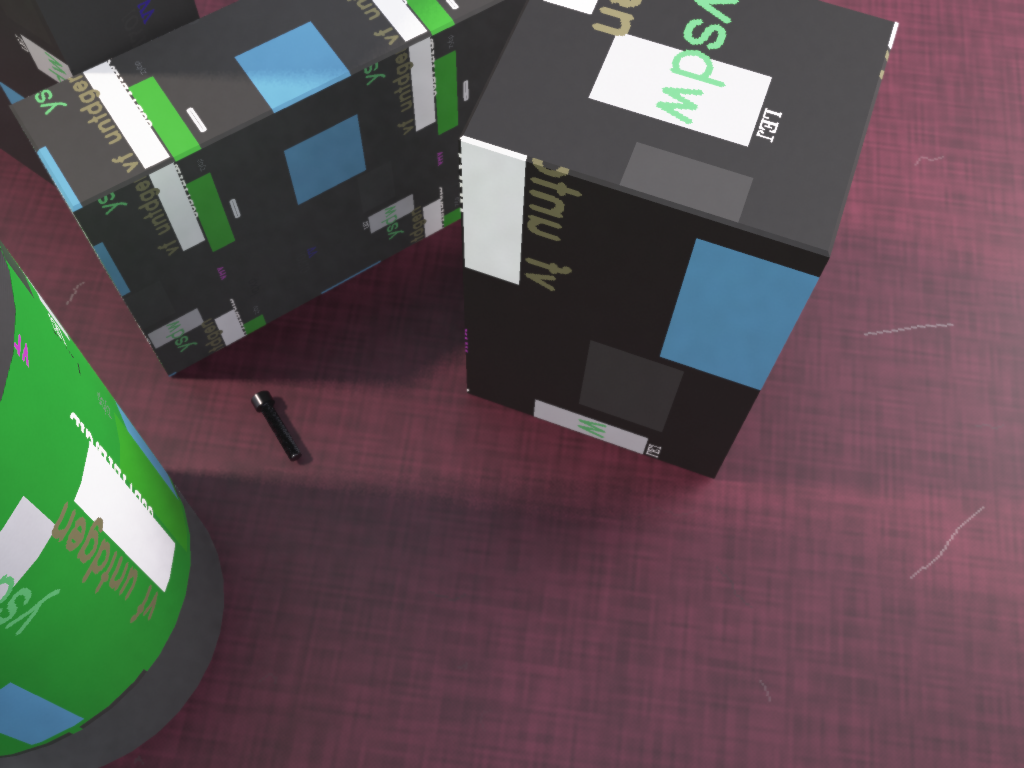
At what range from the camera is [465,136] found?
0.230 meters

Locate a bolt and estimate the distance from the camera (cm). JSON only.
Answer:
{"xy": [275, 423], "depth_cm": 33.2}

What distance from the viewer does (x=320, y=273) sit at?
13.61 inches

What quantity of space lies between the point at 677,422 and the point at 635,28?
110 mm

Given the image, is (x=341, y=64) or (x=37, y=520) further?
(x=341, y=64)

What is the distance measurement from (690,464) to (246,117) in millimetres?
157

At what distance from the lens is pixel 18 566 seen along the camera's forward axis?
0.191 m

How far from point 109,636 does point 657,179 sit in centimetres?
14.9

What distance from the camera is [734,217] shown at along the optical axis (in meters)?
0.223

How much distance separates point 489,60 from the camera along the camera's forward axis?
310 mm

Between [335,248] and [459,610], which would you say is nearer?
[459,610]

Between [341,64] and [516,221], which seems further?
[341,64]

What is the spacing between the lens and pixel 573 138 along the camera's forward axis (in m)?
0.230

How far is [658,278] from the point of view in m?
0.249

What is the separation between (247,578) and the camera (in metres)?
0.316

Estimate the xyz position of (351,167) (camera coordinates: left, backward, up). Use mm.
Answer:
(45, -312, 60)

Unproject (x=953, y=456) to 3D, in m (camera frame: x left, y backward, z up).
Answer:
(-0.133, -0.337, -0.022)

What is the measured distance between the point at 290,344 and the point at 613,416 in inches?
4.12
